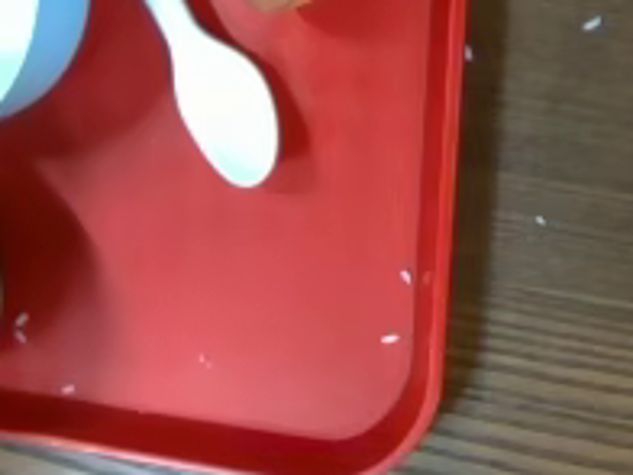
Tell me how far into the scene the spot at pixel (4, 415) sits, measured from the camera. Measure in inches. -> 16.6
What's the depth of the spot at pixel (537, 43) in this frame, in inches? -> 13.0
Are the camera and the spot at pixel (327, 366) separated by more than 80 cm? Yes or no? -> No.
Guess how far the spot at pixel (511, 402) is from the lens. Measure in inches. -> 13.9
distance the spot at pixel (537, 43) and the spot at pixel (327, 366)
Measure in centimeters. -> 13.4
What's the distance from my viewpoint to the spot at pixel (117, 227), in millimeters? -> 398
